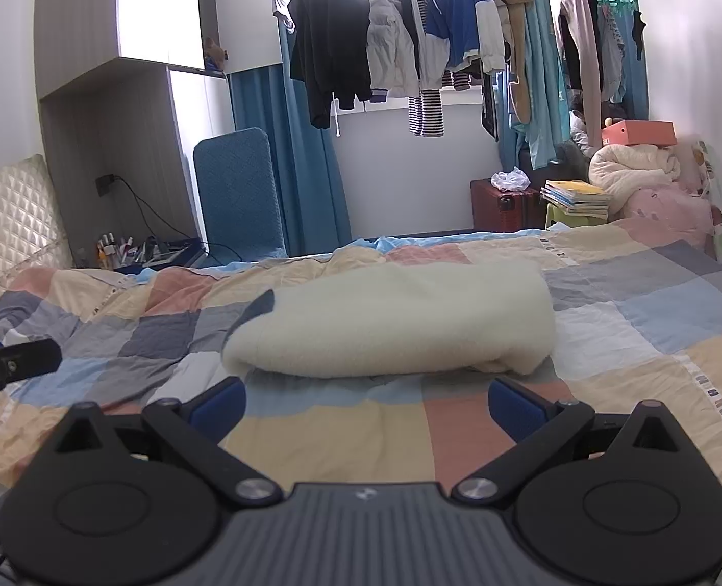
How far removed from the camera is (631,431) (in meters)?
0.063

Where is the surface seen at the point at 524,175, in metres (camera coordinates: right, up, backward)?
(0.881, 0.638, -1.839)

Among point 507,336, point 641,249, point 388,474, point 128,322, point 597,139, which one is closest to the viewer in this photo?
point 388,474

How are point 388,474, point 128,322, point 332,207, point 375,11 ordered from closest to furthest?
point 388,474 → point 128,322 → point 375,11 → point 332,207

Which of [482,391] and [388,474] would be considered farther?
[482,391]

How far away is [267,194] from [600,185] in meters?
1.470

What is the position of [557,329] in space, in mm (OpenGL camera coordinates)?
(280, -53, -486)

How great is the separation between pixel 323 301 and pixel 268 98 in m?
1.932

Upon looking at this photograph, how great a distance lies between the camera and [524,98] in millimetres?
1268

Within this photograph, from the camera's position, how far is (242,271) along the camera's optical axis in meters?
0.885

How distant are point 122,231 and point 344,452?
5.426 ft

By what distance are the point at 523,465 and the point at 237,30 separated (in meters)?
2.422

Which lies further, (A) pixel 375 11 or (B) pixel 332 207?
(B) pixel 332 207

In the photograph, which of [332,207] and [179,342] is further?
[332,207]

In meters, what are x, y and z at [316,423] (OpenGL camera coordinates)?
(-0.051, -0.148, -0.412)

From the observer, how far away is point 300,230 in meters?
2.254

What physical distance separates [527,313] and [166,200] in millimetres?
1563

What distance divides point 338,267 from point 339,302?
0.980ft

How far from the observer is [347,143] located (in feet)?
7.188

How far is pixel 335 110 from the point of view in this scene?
2.080 metres

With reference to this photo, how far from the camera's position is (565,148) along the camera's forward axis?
154.7 cm

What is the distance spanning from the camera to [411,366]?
1.440 feet

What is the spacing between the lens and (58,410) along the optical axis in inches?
18.40
